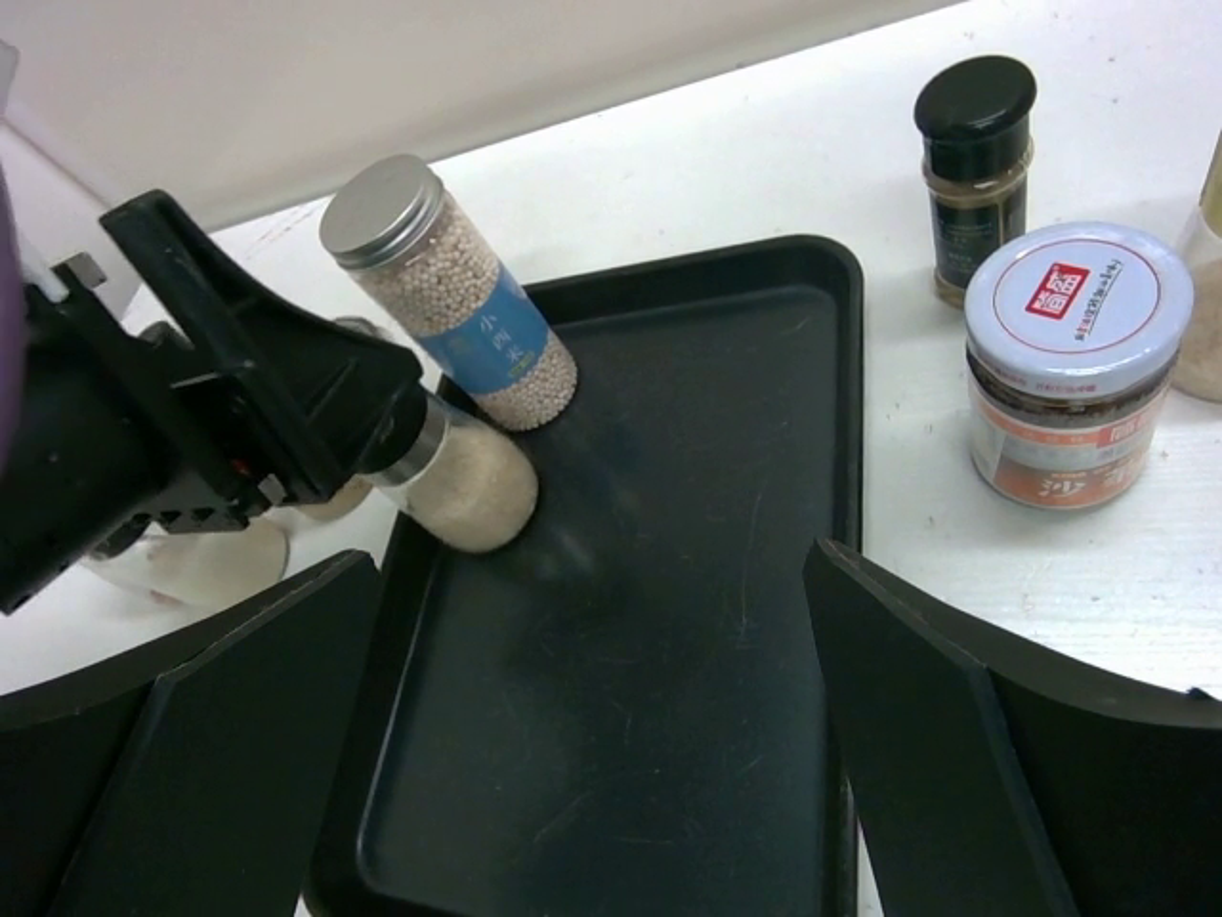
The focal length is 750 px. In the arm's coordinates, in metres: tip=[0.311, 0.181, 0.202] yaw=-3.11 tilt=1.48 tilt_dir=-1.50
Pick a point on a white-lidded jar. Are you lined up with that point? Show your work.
White-lidded jar: at (1079, 306)
Going straight down, the gripper lands at: (803, 760)
Gap right in the picture ~ 0.123 m
Gap up in the picture ~ 0.098 m
Picture right, in the arm's axes = (cos(yaw), sin(yaw)) = (cos(-3.11), sin(-3.11)) = (-1.000, -0.032)
Picture up, in the arm's axes = (-sin(yaw), cos(yaw)) = (0.032, -1.000)
Move = gap right * picture right + gap up * picture up = 0.123 * (-1.000, -0.032) + 0.098 * (0.032, -1.000) = (-0.120, -0.102) m
Target = tip + move = (0.311, 0.181) + (-0.120, -0.102) = (0.191, 0.079) m
Length of the move = sqrt((-0.120)**2 + (-0.102)**2) = 0.157 m
Lined up (within 0.02 m)? 0.157 >= 0.02, so no
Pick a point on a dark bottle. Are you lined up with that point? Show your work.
Dark bottle: at (974, 106)
Going straight down, the gripper lands at: (803, 760)
Gap right in the picture ~ 0.119 m
Gap up in the picture ~ 0.192 m
Picture right, in the arm's axes = (cos(yaw), sin(yaw)) = (cos(-3.11), sin(-3.11)) = (-1.000, -0.032)
Picture up, in the arm's axes = (-sin(yaw), cos(yaw)) = (0.032, -1.000)
Move = gap right * picture right + gap up * picture up = 0.119 * (-1.000, -0.032) + 0.192 * (0.032, -1.000) = (-0.113, -0.196) m
Target = tip + move = (0.311, 0.181) + (-0.113, -0.196) = (0.198, -0.015) m
Length of the move = sqrt((-0.113)**2 + (-0.196)**2) = 0.226 m
Lined up (within 0.02 m)? 0.226 >= 0.02, so no
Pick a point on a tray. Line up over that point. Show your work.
Tray: at (587, 734)
Going straight down, the gripper lands at: (803, 760)
Gap right in the picture ~ -0.091 m
Gap up in the picture ~ 0.021 m
Picture right, in the arm's axes = (cos(yaw), sin(yaw)) = (cos(-3.11), sin(-3.11)) = (-1.000, -0.032)
Picture up, in the arm's axes = (-sin(yaw), cos(yaw)) = (0.032, -1.000)
Move = gap right * picture right + gap up * picture up = -0.091 * (-1.000, -0.032) + 0.021 * (0.032, -1.000) = (0.092, -0.018) m
Target = tip + move = (0.311, 0.181) + (0.092, -0.018) = (0.403, 0.163) m
Length of the move = sqrt(0.092**2 + (-0.018)**2) = 0.094 m
Lined up before moving (within 0.02 m)? 0.094 >= 0.02, so no
